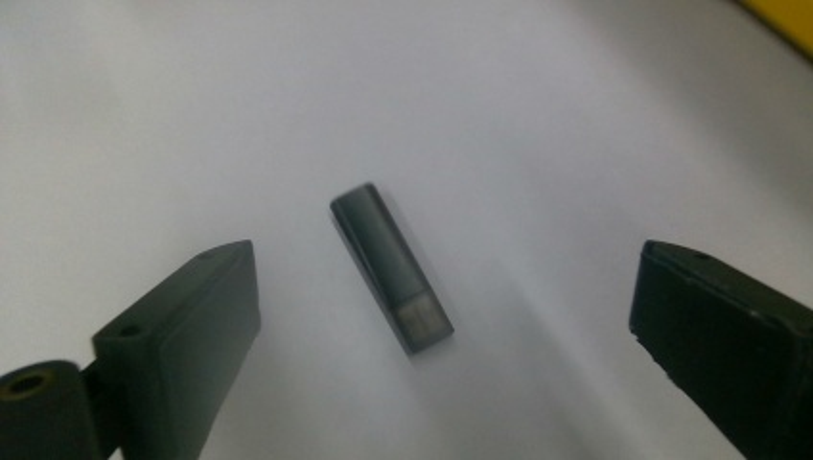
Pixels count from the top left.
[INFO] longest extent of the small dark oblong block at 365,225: 6.0cm
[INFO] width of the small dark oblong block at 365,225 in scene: 1.8cm
